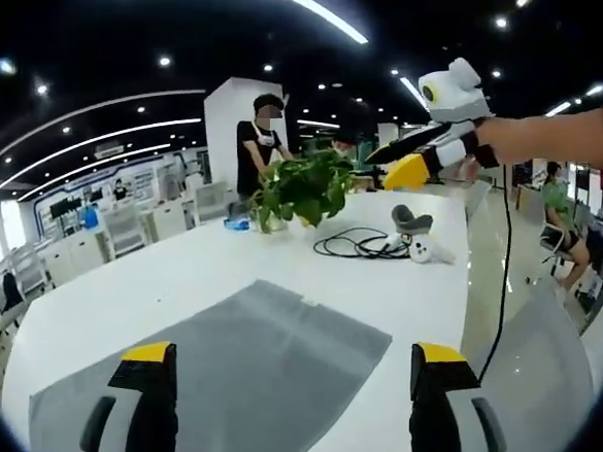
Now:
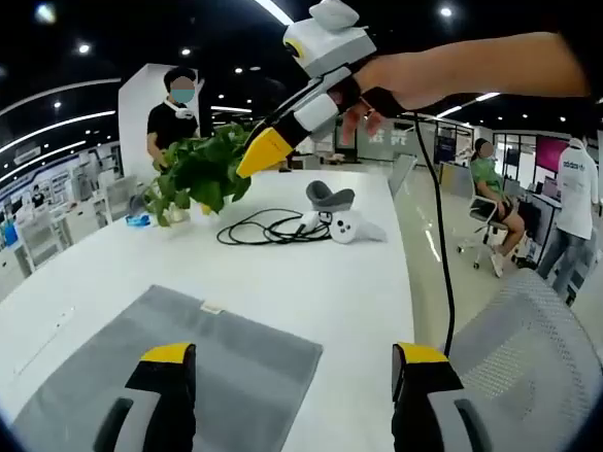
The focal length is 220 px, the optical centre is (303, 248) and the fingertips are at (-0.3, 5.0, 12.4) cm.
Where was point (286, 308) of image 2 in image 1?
[369, 307]
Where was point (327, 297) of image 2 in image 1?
[401, 302]
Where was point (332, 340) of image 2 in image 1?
[400, 333]
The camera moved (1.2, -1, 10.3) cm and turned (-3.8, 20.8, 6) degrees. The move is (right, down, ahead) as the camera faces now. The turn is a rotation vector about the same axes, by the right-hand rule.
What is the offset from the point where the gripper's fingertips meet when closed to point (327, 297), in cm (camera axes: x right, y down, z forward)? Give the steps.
Same point in image 1: (401, 302)
Lens distortion: too large to triangulate
Depth by eye ~ 34.6 cm
Right of the camera = (x - centre x) * depth / focal length = (327 - 303) * 34.6 / 220 = 3.8 cm
Down from the camera = (y - centre y) * depth / focal length = (297 - 248) * 34.6 / 220 = 7.7 cm
From the fingertips = (right, down, depth) - fingertips = (3.8, 7.7, 34.6) - (-0.3, 5.0, 12.4) = (4.1, 2.7, 22.2) cm
Between the fingers? no
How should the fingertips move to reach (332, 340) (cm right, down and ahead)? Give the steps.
Same point in image 1: (400, 333)
Lens distortion: too large to triangulate
Depth by eye ~ 26.7 cm
Right of the camera ~ 3.8 cm
Down from the camera ~ 11.9 cm
From the fingertips = (right, down, depth) - fingertips = (3.8, 11.9, 26.7) - (-0.3, 5.0, 12.4) = (4.1, 6.9, 14.3) cm
Between the fingers? no
